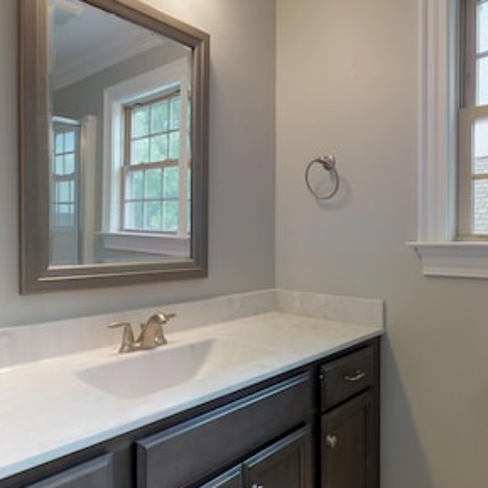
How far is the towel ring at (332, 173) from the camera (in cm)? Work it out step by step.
Edge pixels: (323, 155), (323, 201)
Physical size ≈ 18.3 cm
Size in pixels = 201 - 155 = 46 px
Focal length ≈ 440 px
Distance from the camera = focal length · physical size / size in pixels = 440 · 18.3 / 46 = 175.0 cm
